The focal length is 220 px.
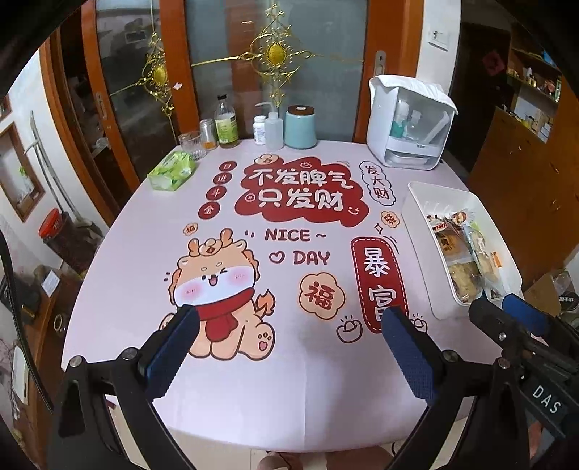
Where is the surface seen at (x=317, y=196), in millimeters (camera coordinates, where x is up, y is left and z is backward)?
(122, -74, -546)

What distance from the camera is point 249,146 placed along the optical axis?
28.54 inches

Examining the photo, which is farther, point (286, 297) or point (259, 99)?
point (259, 99)

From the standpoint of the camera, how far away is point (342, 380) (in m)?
0.29

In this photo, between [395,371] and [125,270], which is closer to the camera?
[395,371]

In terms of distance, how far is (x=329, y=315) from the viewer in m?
0.36

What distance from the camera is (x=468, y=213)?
41.4 centimetres

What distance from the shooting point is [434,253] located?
34.8 cm

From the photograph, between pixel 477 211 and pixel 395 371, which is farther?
pixel 477 211

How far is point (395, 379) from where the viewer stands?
27.8 centimetres

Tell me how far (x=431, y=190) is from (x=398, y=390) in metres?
0.46

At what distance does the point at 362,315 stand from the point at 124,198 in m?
1.46

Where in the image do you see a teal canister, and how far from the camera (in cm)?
[300, 126], 64.0 cm

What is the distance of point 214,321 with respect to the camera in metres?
0.35

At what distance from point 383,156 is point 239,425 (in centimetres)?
75.9

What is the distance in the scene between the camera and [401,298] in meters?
0.37

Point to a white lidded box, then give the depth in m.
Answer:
(409, 122), 0.539 m

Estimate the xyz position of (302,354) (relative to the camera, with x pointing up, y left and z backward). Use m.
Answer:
(-0.168, -0.022, -0.315)

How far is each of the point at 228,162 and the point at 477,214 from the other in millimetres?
760

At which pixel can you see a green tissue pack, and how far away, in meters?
(170, 174), 0.564 meters

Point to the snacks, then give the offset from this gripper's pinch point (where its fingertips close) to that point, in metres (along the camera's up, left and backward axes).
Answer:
[460,260], offset (0.005, -0.340, -0.212)

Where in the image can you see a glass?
(191,144)
